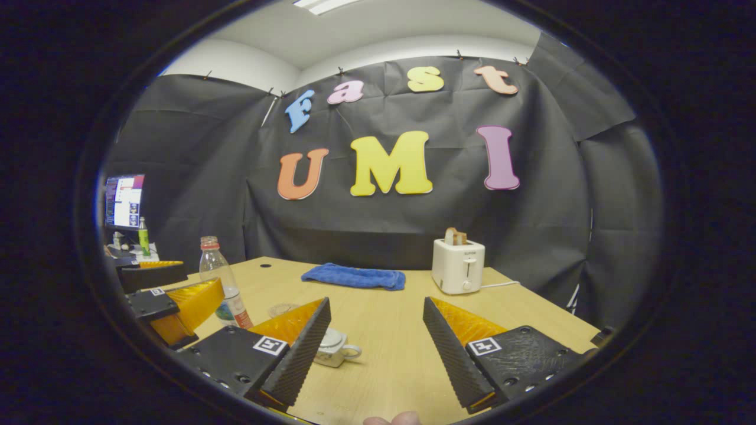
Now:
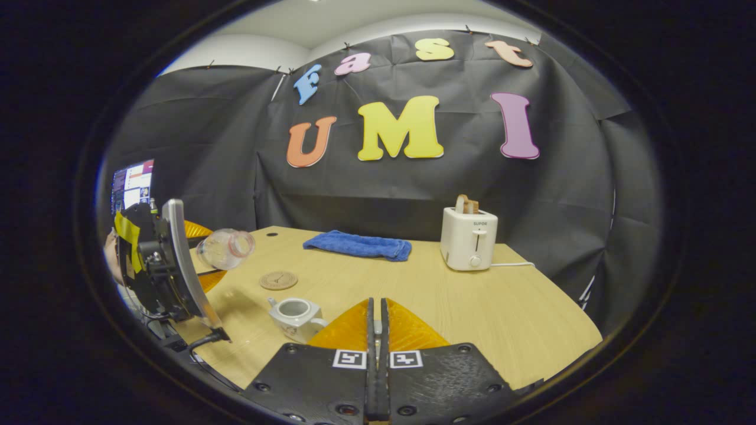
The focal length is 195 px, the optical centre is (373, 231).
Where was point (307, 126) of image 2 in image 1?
[298, 157]
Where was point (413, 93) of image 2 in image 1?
[404, 127]
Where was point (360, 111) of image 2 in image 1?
[353, 145]
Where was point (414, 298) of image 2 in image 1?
[420, 323]
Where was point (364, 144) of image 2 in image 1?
[357, 179]
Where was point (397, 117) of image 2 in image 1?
[388, 152]
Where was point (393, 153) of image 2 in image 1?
[385, 189]
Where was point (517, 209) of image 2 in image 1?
[500, 235]
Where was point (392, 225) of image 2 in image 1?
[384, 256]
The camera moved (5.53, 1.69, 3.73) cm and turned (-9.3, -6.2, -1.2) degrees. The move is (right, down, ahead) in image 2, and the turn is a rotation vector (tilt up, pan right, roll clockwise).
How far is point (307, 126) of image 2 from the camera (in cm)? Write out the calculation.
Match in image 1: (298, 157)
Lens distortion: too large to triangulate
Estimated depth ≈ 87.1 cm
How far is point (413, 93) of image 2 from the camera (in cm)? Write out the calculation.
Match in image 1: (404, 127)
Lens distortion: too large to triangulate
Estimated depth ≈ 57.4 cm
